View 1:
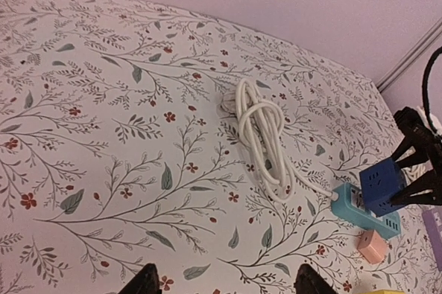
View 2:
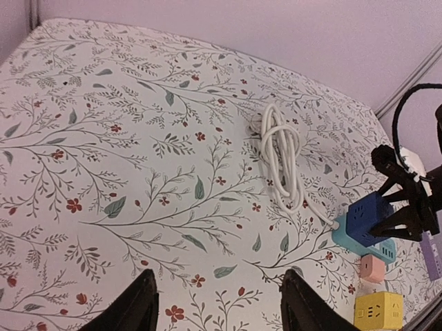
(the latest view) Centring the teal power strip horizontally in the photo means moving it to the left.
